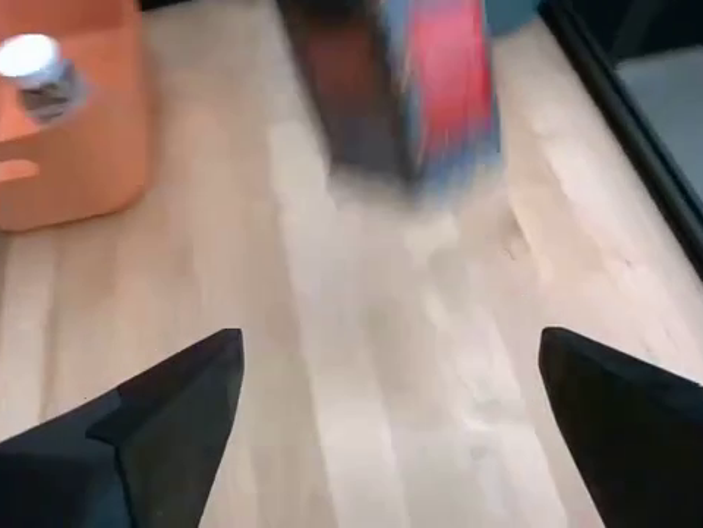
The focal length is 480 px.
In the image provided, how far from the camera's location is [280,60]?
48.2 cm

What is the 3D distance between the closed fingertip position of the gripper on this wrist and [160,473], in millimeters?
56

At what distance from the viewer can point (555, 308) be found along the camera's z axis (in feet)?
1.137

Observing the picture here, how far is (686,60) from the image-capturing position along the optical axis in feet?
5.126

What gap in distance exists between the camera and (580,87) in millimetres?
440

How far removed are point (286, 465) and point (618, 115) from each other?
385 millimetres

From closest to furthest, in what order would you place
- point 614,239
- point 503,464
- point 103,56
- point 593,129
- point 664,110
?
point 503,464, point 614,239, point 593,129, point 103,56, point 664,110

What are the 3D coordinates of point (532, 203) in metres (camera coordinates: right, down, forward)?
(0.147, -0.049, 0.388)

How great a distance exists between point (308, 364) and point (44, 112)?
0.285 m

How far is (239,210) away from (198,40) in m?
0.229

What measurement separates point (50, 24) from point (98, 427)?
1.912 ft

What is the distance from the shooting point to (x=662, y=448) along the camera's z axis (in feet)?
0.231

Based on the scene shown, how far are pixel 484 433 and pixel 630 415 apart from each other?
0.833 ft

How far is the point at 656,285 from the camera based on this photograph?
0.349 meters

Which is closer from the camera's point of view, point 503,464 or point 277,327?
point 503,464

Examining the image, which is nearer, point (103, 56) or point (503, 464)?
point (503, 464)

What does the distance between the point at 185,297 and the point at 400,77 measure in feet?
0.933

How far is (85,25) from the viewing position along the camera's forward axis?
49.8 cm

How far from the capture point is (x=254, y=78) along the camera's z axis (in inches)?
18.64

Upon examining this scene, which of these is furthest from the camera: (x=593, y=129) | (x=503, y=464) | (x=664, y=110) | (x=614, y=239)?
(x=664, y=110)

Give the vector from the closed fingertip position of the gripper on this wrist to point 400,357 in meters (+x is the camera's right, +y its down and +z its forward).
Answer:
(0.026, 0.047, 0.230)

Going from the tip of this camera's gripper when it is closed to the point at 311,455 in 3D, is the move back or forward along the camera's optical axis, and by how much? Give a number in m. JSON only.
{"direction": "forward", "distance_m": 0.203}

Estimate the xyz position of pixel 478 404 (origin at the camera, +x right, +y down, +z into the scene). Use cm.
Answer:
(8.5, 9.4, 32.1)

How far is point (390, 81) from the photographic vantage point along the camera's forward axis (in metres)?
0.142

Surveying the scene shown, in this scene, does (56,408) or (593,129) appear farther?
(593,129)

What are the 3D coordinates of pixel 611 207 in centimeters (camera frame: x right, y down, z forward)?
(20.7, -4.5, 38.1)

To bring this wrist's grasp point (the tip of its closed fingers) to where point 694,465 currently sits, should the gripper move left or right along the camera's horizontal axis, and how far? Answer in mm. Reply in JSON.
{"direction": "right", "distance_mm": 38}
